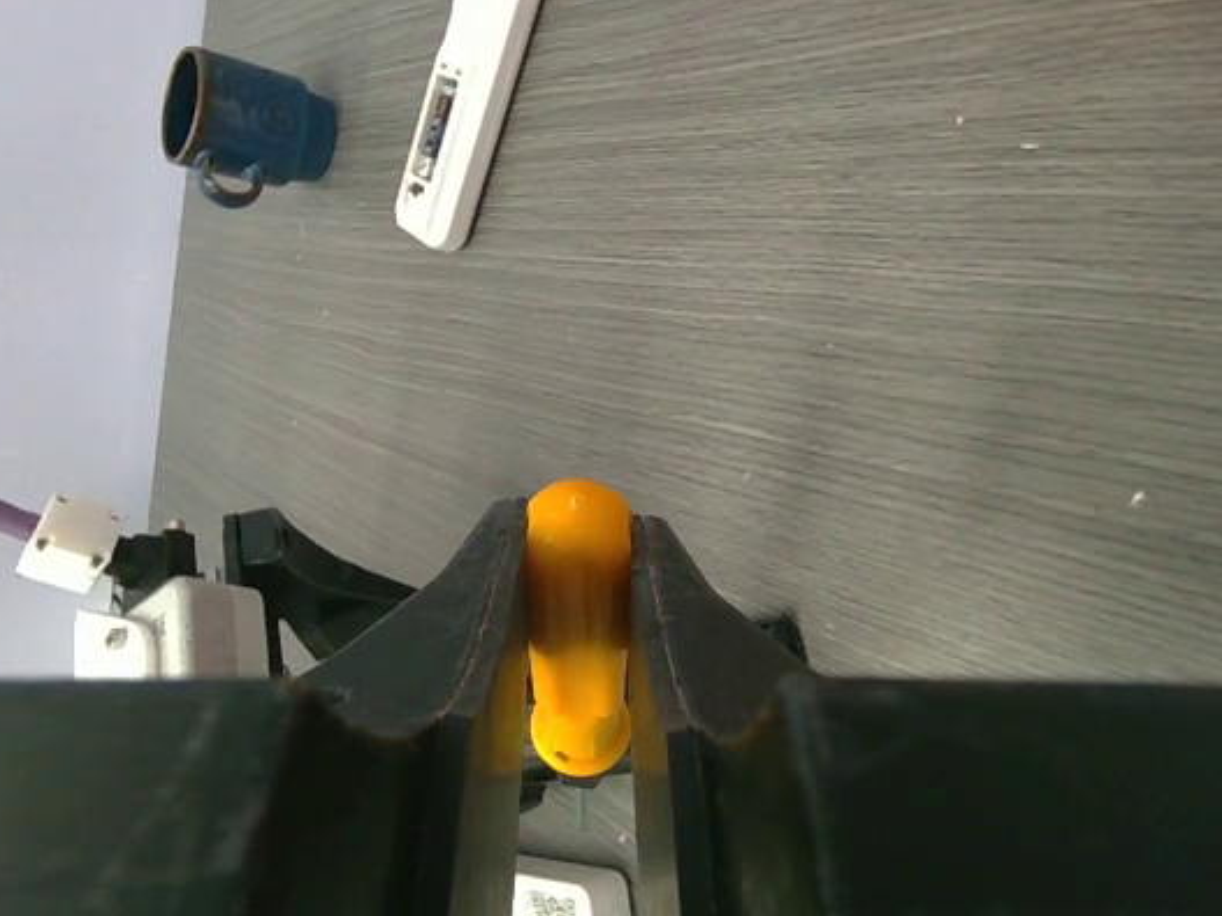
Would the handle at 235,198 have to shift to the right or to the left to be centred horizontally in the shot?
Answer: right
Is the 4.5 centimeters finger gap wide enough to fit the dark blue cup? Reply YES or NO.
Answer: NO
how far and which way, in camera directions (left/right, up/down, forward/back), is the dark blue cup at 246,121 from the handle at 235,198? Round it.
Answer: right: 1 centimeter, then up: 4 centimeters, then back: 1 centimeter
